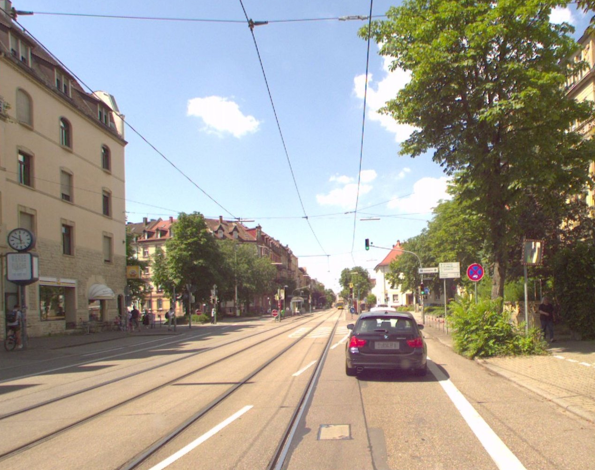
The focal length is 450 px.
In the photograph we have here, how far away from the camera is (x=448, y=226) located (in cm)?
4085

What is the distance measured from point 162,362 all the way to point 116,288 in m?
26.1

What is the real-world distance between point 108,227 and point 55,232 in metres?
6.57

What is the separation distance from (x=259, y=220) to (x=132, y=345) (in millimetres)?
16410

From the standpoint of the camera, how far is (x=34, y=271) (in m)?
21.2

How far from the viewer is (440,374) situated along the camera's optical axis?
943cm

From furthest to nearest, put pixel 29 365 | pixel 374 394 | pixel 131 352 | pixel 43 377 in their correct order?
pixel 131 352 > pixel 29 365 > pixel 43 377 > pixel 374 394

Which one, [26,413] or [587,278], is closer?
[26,413]

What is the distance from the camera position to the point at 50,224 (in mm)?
30832

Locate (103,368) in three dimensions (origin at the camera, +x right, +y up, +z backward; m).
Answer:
(-5.43, -3.83, -13.62)

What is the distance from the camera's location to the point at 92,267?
34.9m

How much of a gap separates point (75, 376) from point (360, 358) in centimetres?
765

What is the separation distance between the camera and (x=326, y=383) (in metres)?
8.71

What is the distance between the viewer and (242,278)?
6788cm

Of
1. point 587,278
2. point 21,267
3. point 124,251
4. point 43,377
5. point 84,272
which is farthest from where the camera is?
point 124,251

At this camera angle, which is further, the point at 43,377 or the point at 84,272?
the point at 84,272

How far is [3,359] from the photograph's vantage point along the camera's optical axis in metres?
18.0

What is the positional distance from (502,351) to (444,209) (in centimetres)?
3101

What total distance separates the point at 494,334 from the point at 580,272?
4205 mm

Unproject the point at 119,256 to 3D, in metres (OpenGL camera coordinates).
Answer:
(-13.80, -1.92, -39.07)

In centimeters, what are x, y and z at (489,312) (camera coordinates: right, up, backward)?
(582, -229, -1283)

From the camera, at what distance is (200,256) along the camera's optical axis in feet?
188

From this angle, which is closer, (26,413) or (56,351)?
(26,413)
